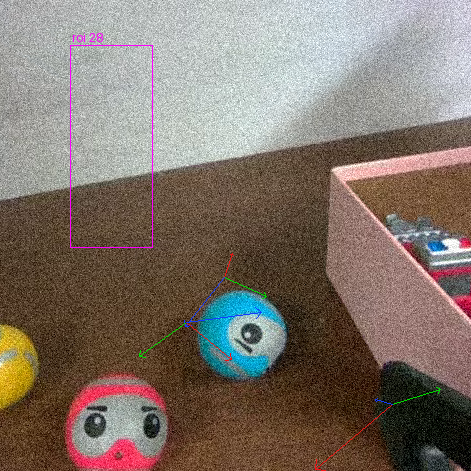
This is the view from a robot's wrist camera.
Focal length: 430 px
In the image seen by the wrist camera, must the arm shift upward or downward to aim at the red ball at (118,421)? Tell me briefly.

Down from the camera's view.

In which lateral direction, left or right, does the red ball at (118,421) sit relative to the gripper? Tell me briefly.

Left, no doubt.

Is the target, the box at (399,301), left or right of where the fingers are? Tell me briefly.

Right!

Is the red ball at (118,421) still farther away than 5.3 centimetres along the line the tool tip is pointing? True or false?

true

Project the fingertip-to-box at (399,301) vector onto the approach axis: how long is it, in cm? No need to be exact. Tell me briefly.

About 14 centimetres, forward only.

